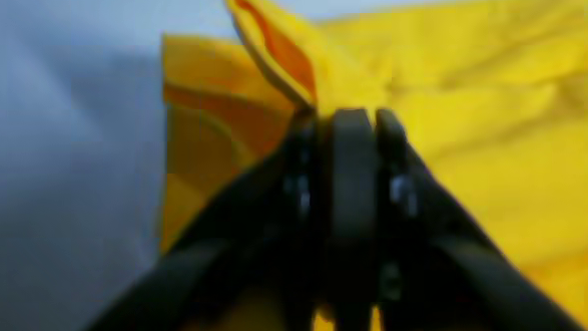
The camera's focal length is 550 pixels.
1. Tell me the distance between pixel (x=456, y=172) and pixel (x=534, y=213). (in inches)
approx. 1.1 in
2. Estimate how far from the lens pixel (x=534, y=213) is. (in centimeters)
approx. 16.9 cm
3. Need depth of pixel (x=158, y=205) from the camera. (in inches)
approx. 8.0 in
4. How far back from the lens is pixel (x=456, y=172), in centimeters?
approx. 17.2 cm
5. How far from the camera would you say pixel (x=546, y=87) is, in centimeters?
approx. 17.6 cm
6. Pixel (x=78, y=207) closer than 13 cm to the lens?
no
